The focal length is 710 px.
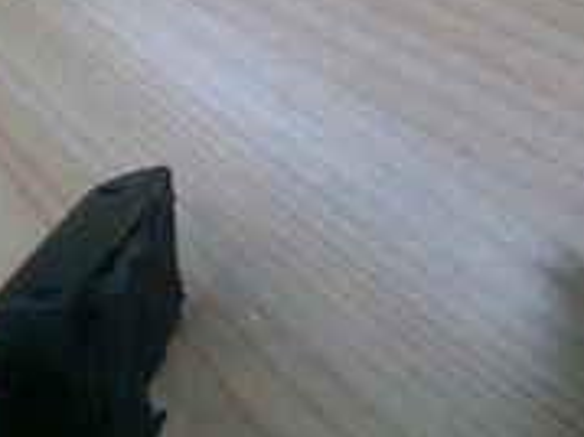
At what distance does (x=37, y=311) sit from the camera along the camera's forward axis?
0.063m

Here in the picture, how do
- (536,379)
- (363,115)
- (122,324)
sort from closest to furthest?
(122,324) < (536,379) < (363,115)

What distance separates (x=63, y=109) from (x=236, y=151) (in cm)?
3.2

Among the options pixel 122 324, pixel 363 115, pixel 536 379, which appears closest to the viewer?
pixel 122 324

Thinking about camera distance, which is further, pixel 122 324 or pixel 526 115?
pixel 526 115

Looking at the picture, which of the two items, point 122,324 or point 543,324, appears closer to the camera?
point 122,324

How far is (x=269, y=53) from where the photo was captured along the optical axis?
12.8cm

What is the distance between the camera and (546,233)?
0.110 m

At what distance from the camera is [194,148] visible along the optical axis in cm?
12.0

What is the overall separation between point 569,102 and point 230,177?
0.060 meters

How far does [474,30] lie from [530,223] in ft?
0.130

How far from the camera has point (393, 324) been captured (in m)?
0.105

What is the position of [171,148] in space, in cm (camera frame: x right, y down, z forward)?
(-2.0, -1.2, 12.0)

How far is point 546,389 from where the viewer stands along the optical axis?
10.0 cm

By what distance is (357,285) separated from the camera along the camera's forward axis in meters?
0.108

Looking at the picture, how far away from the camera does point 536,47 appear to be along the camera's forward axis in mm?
125

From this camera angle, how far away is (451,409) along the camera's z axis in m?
0.100

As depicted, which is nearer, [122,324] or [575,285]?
[122,324]

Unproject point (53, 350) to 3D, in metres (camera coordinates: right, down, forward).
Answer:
(-0.021, 0.011, 0.064)

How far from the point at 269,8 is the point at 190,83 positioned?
0.072 ft

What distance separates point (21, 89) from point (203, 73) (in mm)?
32

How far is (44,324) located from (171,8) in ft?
0.282

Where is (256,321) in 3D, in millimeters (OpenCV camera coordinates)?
(-5, 15, 107)
